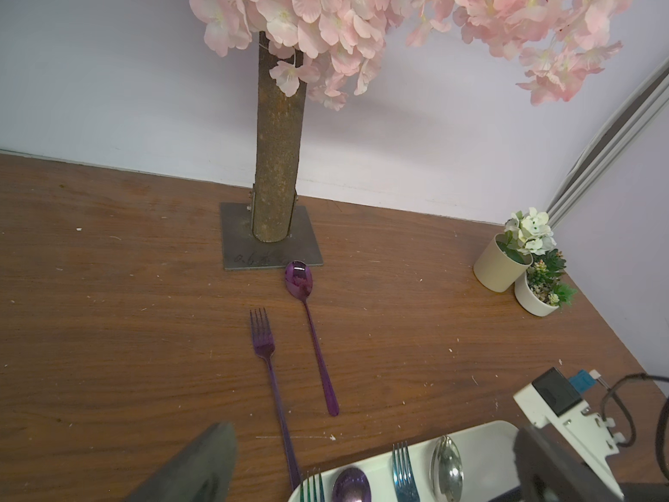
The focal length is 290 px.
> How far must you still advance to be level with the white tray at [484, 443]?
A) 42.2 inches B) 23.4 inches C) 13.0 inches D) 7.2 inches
D
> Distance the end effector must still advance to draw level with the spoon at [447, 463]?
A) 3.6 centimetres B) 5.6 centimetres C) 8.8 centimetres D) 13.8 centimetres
D
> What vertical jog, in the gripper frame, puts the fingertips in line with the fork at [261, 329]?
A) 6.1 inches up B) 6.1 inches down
B
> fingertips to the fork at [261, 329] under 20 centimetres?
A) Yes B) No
B
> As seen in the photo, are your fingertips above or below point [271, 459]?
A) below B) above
B
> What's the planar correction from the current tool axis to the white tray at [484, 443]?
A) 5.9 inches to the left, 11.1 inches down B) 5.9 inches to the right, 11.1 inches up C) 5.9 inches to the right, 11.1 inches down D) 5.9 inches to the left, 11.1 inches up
C
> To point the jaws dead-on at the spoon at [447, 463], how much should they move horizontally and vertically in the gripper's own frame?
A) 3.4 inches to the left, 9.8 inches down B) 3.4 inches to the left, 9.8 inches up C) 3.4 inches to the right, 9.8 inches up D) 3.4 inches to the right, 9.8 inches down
D
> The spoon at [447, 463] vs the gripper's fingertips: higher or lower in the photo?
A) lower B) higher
A
